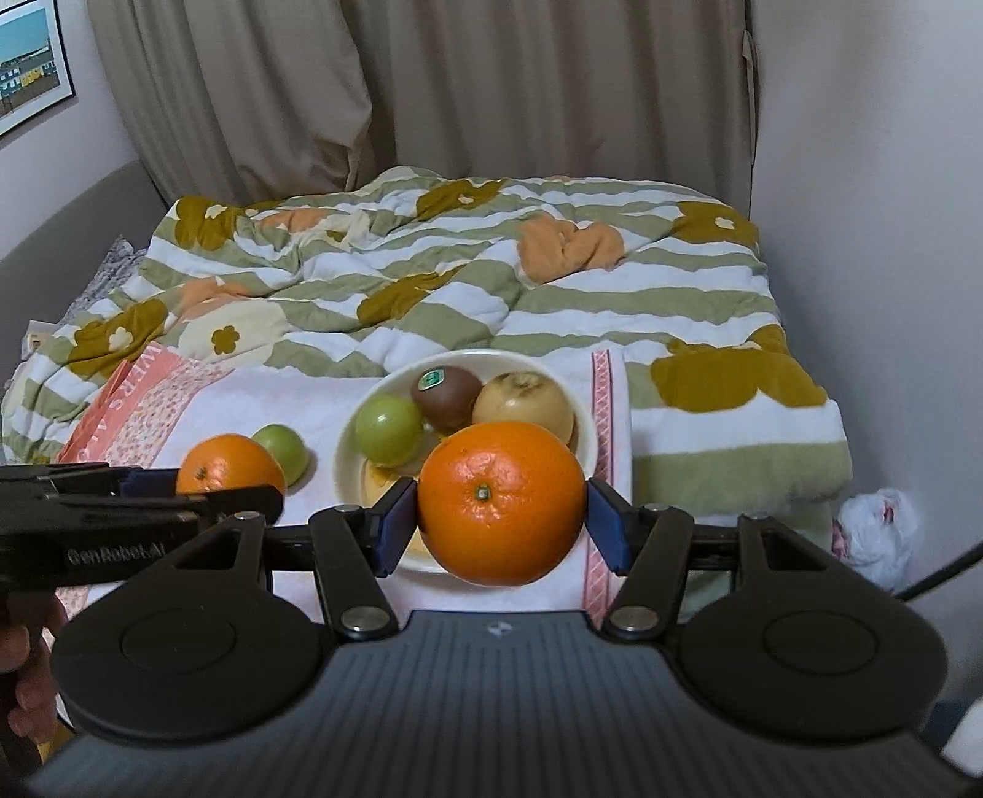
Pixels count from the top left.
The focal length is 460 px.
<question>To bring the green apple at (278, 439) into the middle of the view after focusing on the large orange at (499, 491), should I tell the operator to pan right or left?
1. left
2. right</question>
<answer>1</answer>
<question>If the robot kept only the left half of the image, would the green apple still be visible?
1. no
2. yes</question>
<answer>2</answer>
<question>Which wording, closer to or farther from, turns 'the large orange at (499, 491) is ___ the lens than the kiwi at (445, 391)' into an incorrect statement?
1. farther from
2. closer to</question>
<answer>1</answer>
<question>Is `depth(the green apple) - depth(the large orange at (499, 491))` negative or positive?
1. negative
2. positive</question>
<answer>2</answer>
